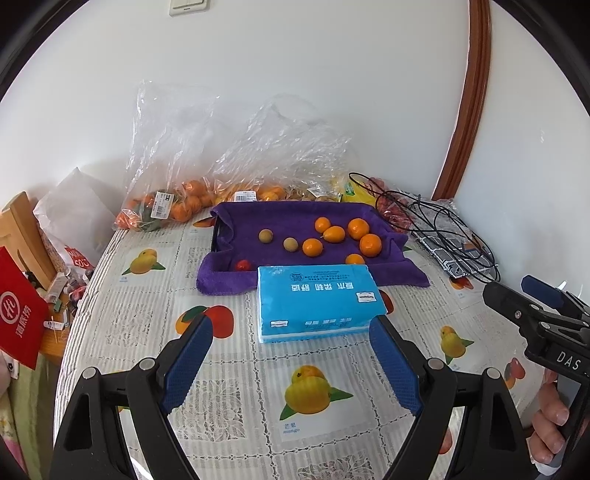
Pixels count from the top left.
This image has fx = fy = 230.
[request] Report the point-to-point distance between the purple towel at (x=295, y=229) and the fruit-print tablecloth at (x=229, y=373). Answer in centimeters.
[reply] 30.4
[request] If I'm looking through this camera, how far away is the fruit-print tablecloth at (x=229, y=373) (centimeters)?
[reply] 23.7
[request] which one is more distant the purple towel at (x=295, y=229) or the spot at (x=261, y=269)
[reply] purple towel at (x=295, y=229)
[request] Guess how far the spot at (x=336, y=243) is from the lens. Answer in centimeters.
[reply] 43.1
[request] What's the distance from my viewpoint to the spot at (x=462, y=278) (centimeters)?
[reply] 39.3
